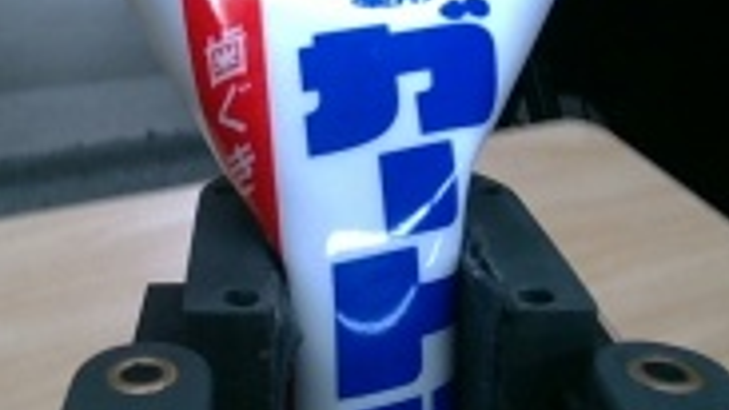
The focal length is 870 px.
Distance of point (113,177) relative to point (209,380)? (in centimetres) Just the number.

136

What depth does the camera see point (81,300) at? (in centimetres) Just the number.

37

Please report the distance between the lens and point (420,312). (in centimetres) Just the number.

9

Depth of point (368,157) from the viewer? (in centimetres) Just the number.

8

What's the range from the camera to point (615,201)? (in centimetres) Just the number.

53

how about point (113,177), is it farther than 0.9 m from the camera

yes

